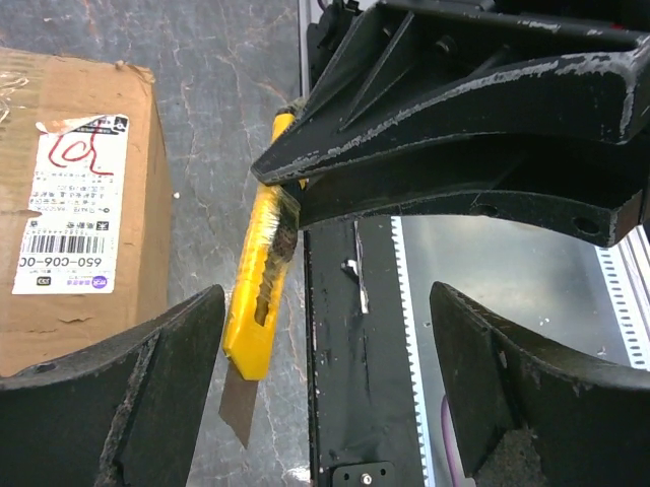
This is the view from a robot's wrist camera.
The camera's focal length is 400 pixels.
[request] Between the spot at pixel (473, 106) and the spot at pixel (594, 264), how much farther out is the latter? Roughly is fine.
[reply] About 511 millimeters
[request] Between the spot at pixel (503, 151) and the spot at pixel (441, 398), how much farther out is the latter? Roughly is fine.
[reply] About 329 millimeters
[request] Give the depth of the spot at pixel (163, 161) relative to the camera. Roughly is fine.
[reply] About 349 millimeters
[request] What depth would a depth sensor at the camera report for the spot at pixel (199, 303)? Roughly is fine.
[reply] About 124 millimeters
